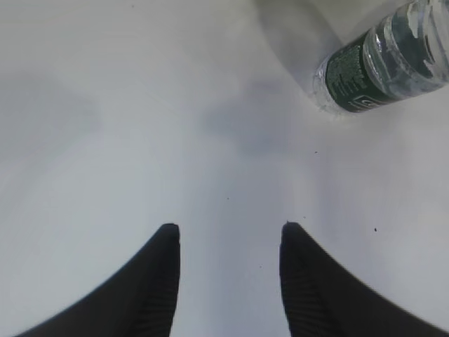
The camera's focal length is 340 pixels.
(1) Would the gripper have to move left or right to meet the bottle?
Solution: Hmm, right.
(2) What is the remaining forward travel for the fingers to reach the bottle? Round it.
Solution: Still 13 cm.
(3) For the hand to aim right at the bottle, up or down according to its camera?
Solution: Should be up.
